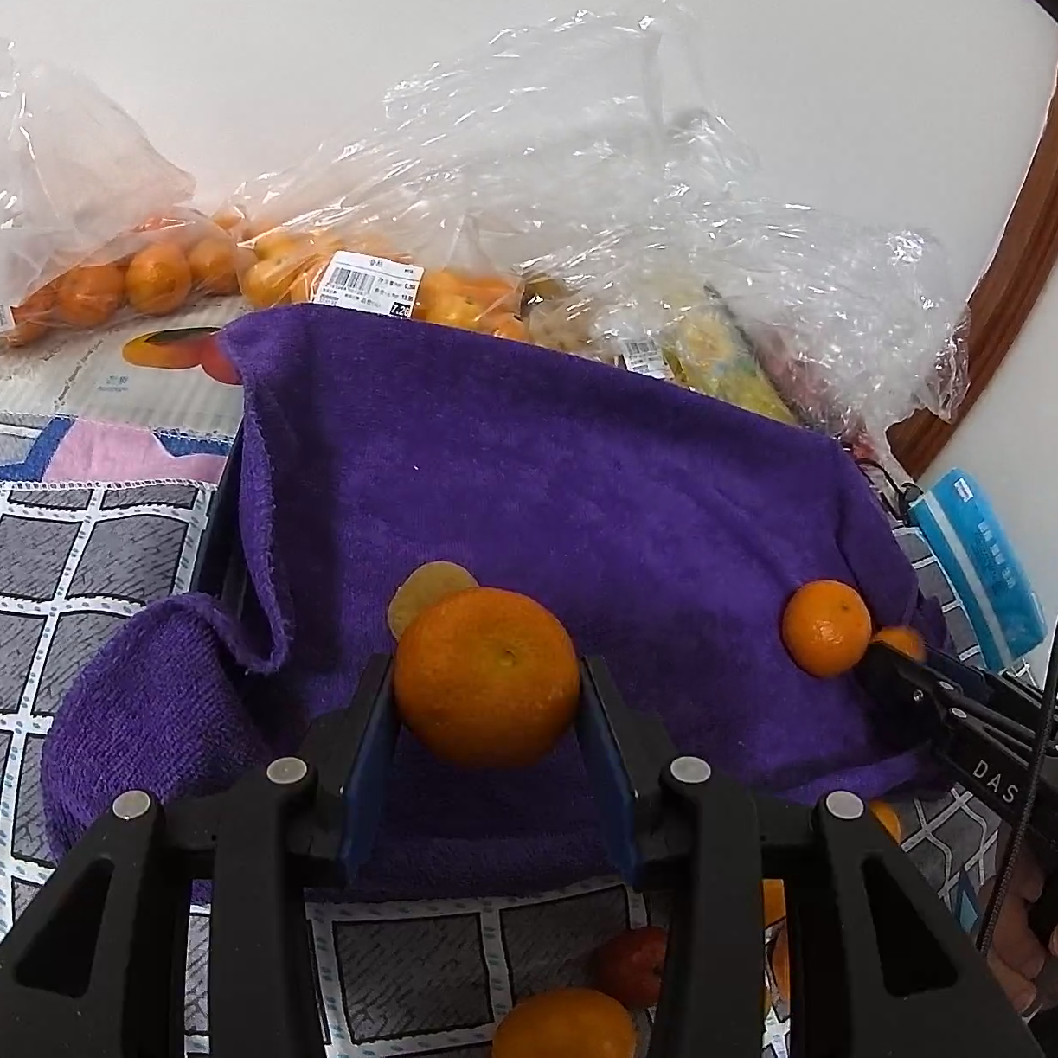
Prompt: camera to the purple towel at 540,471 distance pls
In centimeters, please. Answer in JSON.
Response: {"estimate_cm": 22.6}

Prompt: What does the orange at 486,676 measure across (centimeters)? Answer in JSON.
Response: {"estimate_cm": 3.8}

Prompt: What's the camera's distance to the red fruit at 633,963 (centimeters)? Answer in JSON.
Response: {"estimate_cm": 9.5}

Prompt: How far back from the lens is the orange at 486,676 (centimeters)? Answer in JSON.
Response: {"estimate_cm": 9.8}

